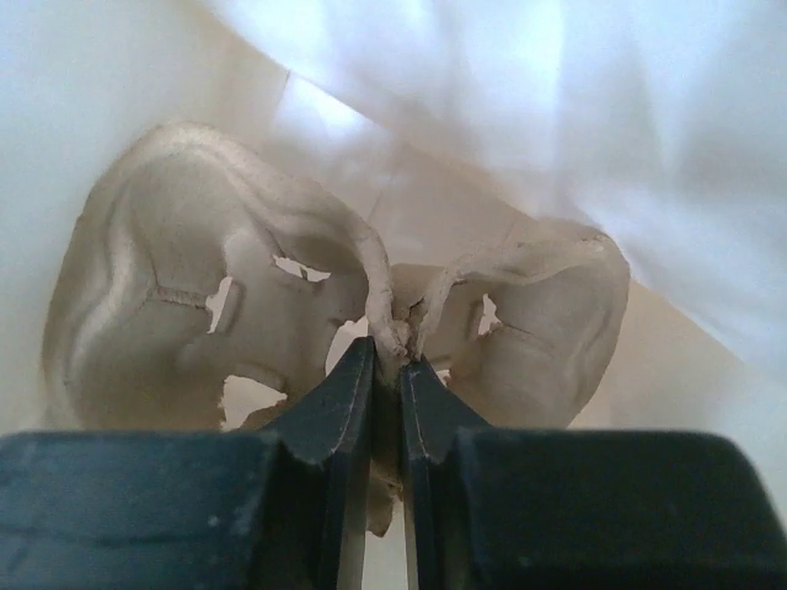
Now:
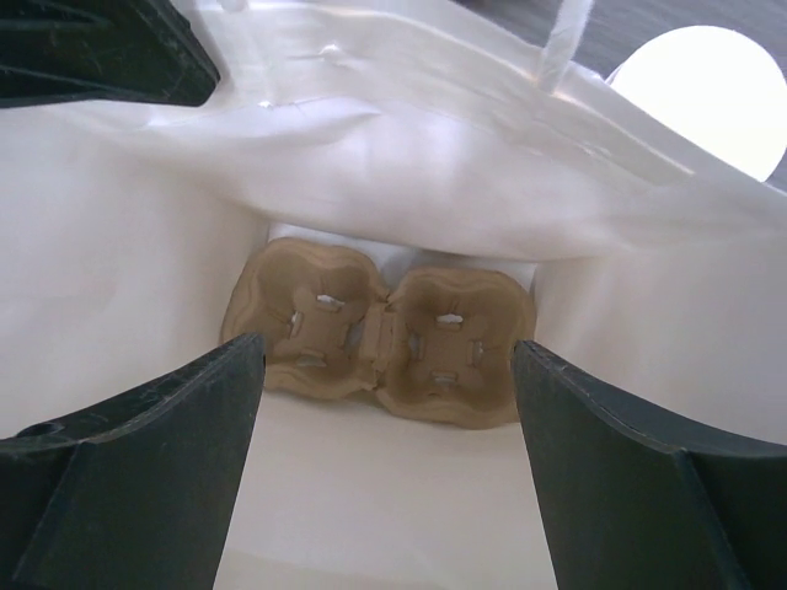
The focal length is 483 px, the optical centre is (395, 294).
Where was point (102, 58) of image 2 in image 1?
moved
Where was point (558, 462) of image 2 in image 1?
on the gripper
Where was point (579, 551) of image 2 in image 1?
on the gripper
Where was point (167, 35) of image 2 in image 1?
moved
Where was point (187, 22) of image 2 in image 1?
moved
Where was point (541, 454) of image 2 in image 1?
on the gripper
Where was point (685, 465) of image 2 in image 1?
on the gripper
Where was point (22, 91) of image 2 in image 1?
moved
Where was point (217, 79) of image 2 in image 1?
moved
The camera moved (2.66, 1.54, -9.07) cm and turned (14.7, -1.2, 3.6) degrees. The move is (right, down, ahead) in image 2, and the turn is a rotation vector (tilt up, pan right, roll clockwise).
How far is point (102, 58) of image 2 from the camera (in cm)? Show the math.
Same point in image 1: it moved, so can't triangulate
Depth by eye ≈ 11.2 cm
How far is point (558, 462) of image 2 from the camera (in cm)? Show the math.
Same point in image 1: it moves with the camera, so can't triangulate
Depth by eye ≈ 10.9 cm
